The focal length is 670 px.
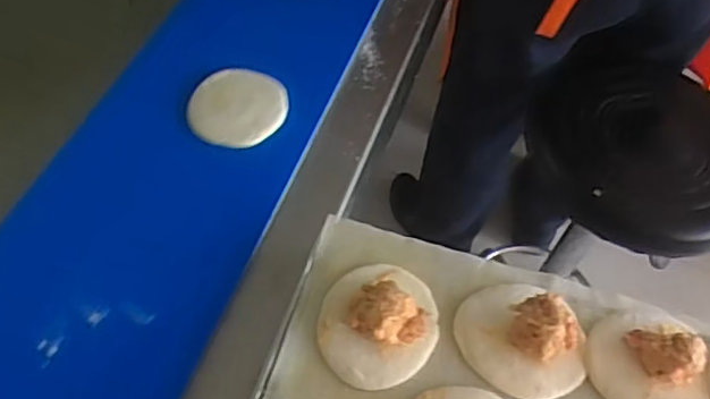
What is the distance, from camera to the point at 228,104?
24.27 inches

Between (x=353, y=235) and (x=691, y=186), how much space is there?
56.9cm

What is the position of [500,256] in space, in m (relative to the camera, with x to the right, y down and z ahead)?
(0.308, 0.121, 1.415)

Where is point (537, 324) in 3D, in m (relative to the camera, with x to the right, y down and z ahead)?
(0.127, 0.088, 0.468)

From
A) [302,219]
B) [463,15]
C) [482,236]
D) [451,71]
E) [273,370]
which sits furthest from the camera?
[482,236]

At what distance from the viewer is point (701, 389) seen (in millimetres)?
484

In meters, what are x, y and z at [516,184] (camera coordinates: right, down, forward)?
(0.344, -0.033, 1.423)

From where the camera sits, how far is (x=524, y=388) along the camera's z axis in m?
0.471

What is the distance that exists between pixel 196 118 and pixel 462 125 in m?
0.579

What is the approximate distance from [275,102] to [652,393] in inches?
15.66

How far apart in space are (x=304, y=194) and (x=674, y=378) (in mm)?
317

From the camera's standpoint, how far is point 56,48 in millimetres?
1595

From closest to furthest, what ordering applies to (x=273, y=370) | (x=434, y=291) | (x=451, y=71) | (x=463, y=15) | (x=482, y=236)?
(x=273, y=370), (x=434, y=291), (x=463, y=15), (x=451, y=71), (x=482, y=236)

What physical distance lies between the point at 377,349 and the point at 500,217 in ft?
3.369

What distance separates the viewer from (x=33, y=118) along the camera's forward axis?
1617 millimetres

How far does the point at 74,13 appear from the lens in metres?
1.594

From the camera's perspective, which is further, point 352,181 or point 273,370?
point 352,181

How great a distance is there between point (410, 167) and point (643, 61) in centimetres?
69.3

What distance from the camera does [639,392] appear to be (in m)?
0.476

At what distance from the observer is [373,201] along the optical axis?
152.8 cm

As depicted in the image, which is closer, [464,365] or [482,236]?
[464,365]

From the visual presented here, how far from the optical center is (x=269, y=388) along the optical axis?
18.02 inches

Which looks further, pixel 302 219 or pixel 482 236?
pixel 482 236
